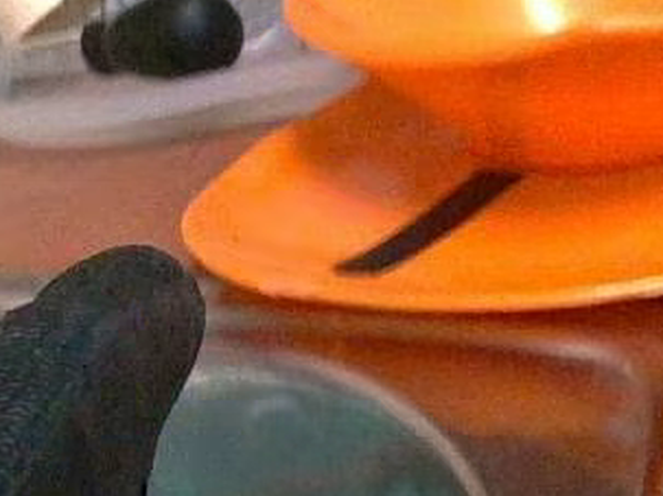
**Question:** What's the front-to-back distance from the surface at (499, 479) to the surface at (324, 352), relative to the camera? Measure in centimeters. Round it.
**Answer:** 5 cm

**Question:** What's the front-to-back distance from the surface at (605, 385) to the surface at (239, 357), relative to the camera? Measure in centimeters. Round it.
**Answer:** 5 cm

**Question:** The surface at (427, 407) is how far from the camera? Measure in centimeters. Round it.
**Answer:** 21 cm

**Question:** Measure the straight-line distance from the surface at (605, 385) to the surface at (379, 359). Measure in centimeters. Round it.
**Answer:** 6 cm

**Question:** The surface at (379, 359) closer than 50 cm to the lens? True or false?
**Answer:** True

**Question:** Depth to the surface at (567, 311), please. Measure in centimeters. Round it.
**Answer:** 22 cm

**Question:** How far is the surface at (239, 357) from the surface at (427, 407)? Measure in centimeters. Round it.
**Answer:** 6 cm

